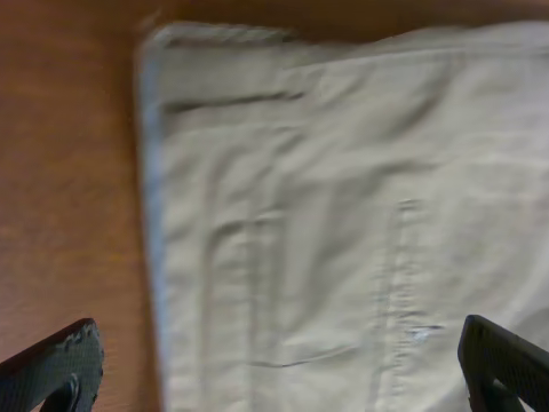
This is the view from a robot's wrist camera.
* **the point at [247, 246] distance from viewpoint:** 7.0 in.
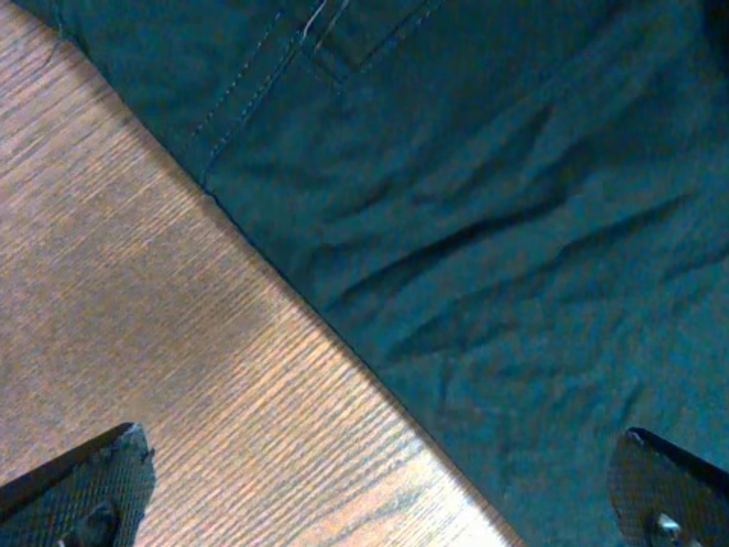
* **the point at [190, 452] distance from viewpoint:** 7.0 in.
